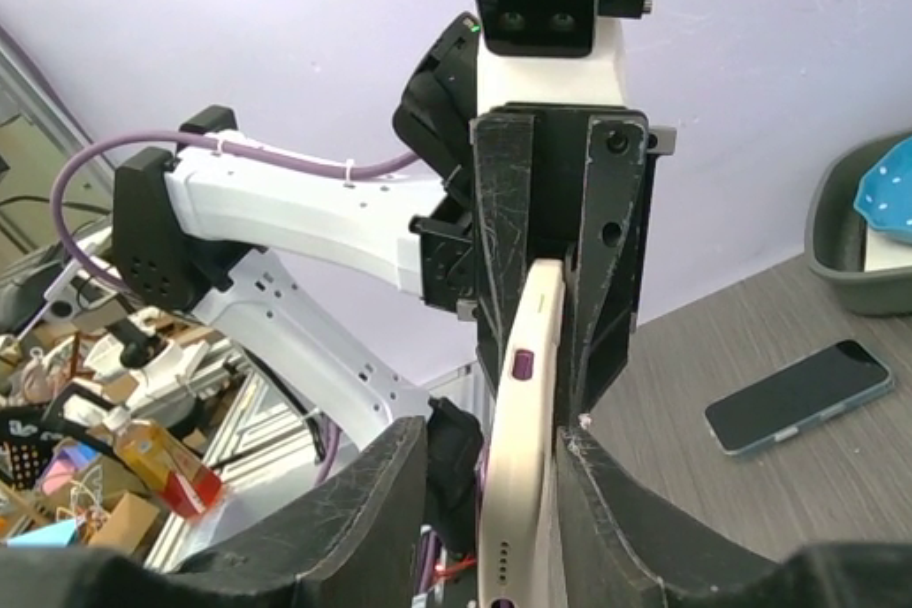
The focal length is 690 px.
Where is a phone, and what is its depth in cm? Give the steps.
Position in the image: (838, 379)
Opposite edges: (714, 436), (877, 361)
Span in pixels = sqrt((877 - 714)**2 + (436 - 361)**2) = 179 px
Physical span ~ 15.0 cm
Distance = focal length * physical span / span in pixels = 690 * 15.0 / 179 = 57.8 cm
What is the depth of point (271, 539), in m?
0.082
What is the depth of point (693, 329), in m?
0.752
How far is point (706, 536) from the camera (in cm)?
8.6
